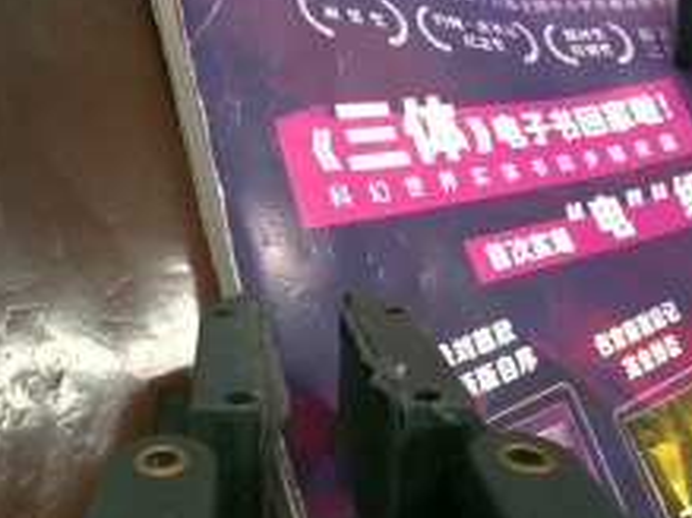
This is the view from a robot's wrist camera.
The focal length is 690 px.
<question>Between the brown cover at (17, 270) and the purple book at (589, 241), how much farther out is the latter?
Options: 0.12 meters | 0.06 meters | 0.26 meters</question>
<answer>0.06 meters</answer>
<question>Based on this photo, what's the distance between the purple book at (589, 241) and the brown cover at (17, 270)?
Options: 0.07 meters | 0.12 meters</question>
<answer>0.12 meters</answer>
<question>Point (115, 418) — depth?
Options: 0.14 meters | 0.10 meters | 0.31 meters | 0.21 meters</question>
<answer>0.10 meters</answer>
